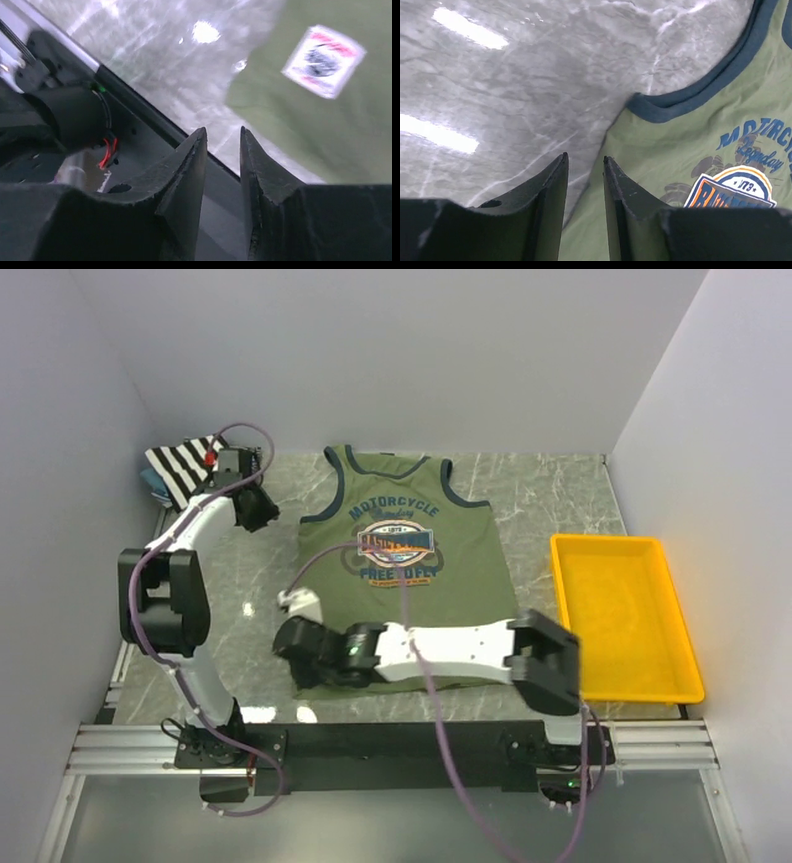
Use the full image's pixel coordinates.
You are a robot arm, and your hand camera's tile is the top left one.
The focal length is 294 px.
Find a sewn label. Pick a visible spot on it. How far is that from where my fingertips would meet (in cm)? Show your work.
Where the fingertips would meet: pixel (222, 137), depth ≈ 14.9 cm
Sewn label: pixel (323, 61), depth ≈ 21.5 cm
Forward = object depth − fingertip depth = 21.5 − 14.9 = 6.6 cm
Right of the fingertips ≈ 7.2 cm
Down from the fingertips ≈ -4.7 cm
Total distance = √(forward² + right² + down²) = √(6.6² + 7.2² + (-4.7)²) = 10.8 cm
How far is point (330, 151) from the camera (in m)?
0.23
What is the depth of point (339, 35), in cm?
20.8
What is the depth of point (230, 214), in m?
0.26
